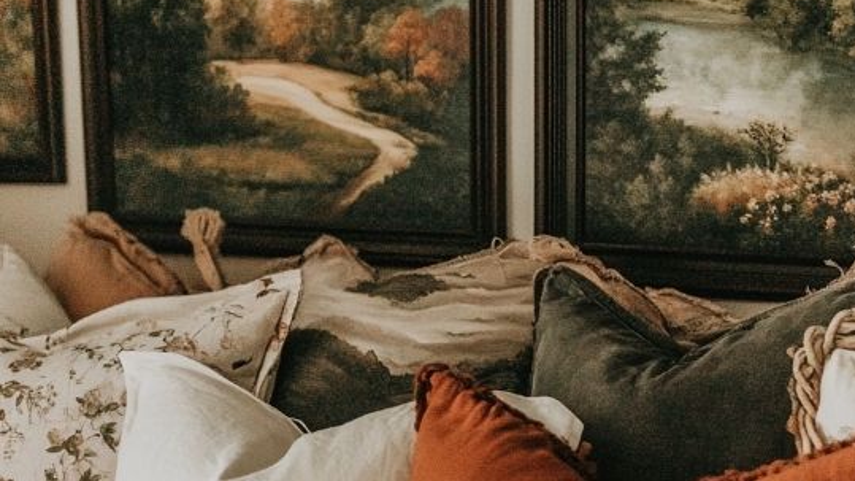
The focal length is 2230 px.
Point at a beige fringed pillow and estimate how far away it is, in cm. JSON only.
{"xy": [416, 319], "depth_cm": 250.0}
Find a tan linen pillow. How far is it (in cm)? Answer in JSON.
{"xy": [105, 267], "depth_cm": 277.7}
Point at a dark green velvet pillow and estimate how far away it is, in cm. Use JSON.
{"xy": [681, 386], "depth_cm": 224.8}
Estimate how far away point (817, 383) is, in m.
2.157
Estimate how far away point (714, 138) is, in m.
2.543
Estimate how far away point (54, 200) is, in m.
2.972
